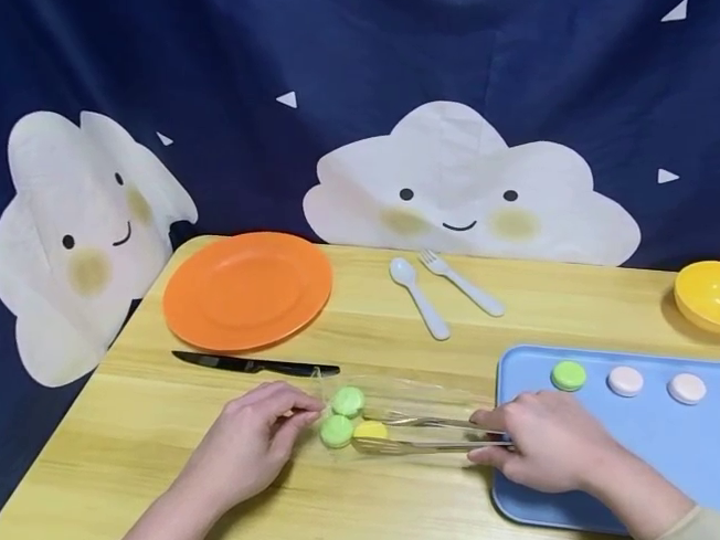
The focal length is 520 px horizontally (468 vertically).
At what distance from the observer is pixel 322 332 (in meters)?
0.68

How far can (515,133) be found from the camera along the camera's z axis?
56.1 centimetres

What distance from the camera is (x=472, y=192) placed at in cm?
65.0

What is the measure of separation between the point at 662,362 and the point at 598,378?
0.266 ft

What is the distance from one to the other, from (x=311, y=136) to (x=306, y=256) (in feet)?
0.63

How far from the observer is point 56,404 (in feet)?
2.04

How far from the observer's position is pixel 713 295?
57.8 centimetres

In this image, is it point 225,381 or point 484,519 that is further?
point 225,381

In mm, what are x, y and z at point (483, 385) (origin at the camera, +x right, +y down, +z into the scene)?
(143, 148, 580)

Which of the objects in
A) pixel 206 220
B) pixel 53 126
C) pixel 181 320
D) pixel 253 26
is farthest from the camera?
pixel 206 220

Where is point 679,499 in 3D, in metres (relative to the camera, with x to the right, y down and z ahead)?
(0.245, 0.196, 0.366)

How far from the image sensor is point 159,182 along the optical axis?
0.84 m

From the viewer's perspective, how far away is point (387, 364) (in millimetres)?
622

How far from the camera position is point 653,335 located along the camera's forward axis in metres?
0.59

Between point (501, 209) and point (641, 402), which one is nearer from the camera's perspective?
point (641, 402)

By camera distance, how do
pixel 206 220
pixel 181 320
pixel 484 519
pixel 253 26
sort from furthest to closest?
pixel 206 220
pixel 181 320
pixel 253 26
pixel 484 519

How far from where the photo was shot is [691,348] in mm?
572

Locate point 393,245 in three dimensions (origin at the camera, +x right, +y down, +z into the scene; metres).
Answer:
(0.049, -0.039, 0.753)

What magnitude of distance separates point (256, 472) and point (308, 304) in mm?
266

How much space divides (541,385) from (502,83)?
366 millimetres

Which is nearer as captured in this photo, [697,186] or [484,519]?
[484,519]

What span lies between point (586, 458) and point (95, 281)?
59.7 cm

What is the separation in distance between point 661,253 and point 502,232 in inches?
8.54
